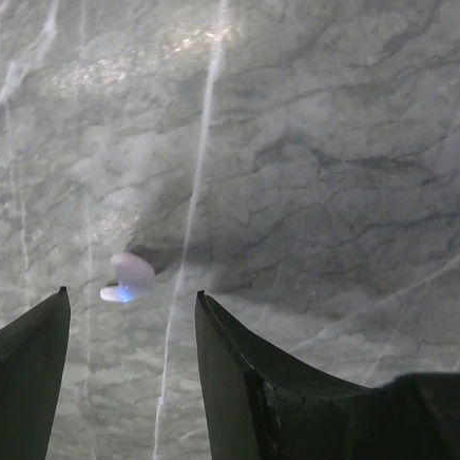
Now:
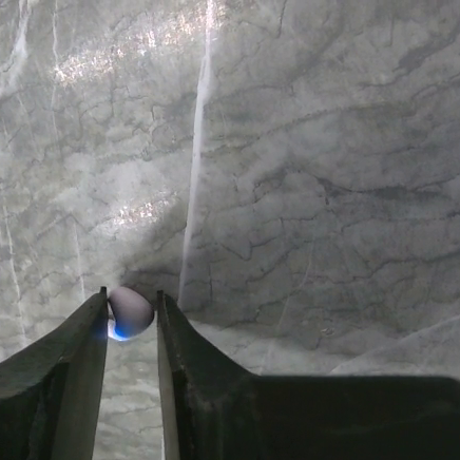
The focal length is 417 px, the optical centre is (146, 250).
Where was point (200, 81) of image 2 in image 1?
[212, 61]
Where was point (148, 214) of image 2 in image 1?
[157, 184]
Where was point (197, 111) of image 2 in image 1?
[207, 88]
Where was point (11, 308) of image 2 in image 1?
[18, 279]
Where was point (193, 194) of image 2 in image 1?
[200, 165]
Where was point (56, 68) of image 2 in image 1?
[81, 46]
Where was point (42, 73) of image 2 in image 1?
[68, 51]
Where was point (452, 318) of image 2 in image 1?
[425, 278]
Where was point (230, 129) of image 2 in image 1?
[236, 104]
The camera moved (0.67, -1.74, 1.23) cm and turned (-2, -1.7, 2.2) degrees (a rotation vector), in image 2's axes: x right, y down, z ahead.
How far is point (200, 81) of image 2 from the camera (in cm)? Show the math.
Same point in image 1: (212, 61)
Lens distortion: small
With the camera's turn undone = (212, 61) rotated by (2, 1.7, -2.2) degrees = (218, 39)
Disparity in y = 39 − 81 = -42 px
Pixels from centre = 39 − 250 = -211 px
Depth = (focal length × move down − pixels from centre × move ahead) / disparity = (417 × (-1.74) − (-211) × 1.23) / (-42) = (-725.58 − (-259.53)) / (-42) = -466.05 / (-42) = 11.1 cm
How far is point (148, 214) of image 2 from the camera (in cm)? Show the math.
Same point in image 1: (157, 184)
Lens distortion: small
With the camera's turn undone = (157, 184) rotated by (2, 1.7, -2.2) degrees = (167, 168)
Disparity in y = 168 − 214 = -46 px
Pixels from centre = 168 − 250 = -82 px
Depth = (focal length × move down − pixels from centre × move ahead) / disparity = (417 × (-1.74) − (-82) × 1.23) / (-46) = (-725.58 − (-100.86)) / (-46) = -624.72 / (-46) = 13.6 cm
